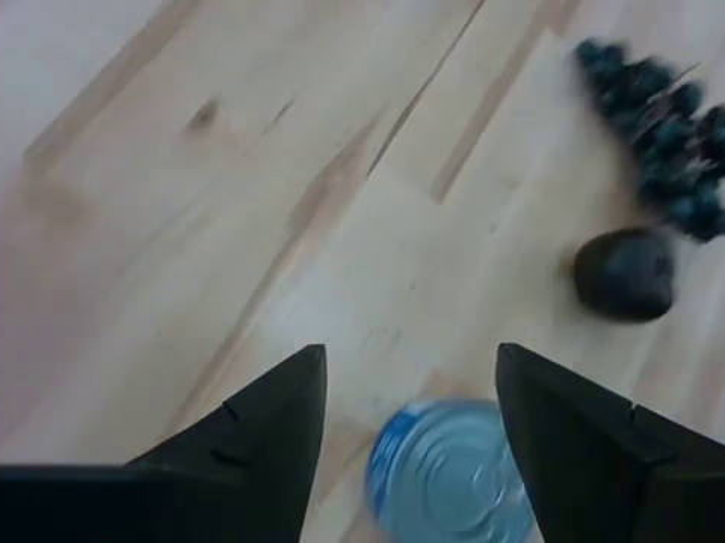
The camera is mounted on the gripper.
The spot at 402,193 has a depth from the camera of 27.4 centimeters.
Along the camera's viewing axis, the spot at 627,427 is 6.7 centimeters out.
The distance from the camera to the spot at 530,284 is 29.6 centimeters.
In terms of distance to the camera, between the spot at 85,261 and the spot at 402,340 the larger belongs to the spot at 402,340.
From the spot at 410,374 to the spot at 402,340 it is 1.9 centimeters.
